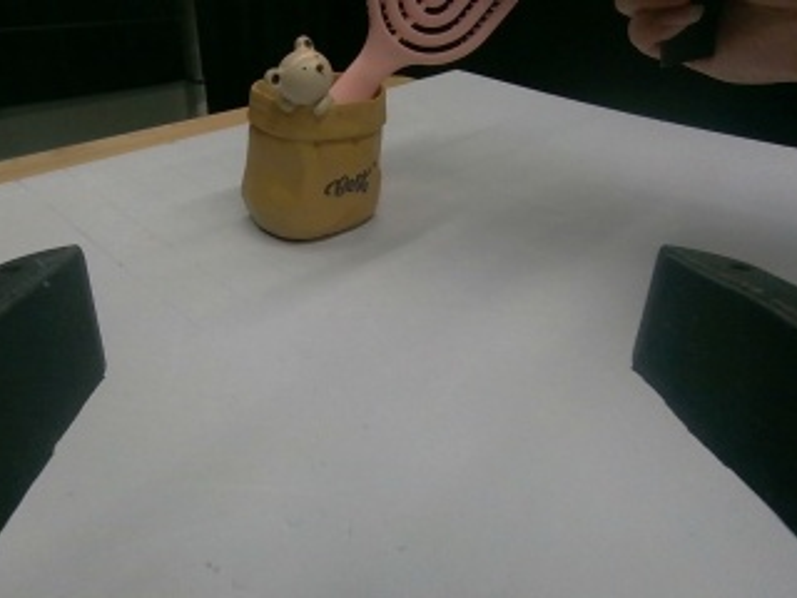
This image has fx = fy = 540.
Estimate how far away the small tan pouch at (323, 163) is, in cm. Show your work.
True size: about 7.5 cm
Edge pixels: (247, 157), (378, 168)
Size in the image = sqrt((378 - 247)^2 + (168 - 157)^2) = 131 px
Depth = focal length * true size / size in the image = 540 * 7.5 / 131 = 30.9 cm
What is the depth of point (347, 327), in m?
0.252
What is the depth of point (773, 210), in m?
0.382
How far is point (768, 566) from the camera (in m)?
0.164
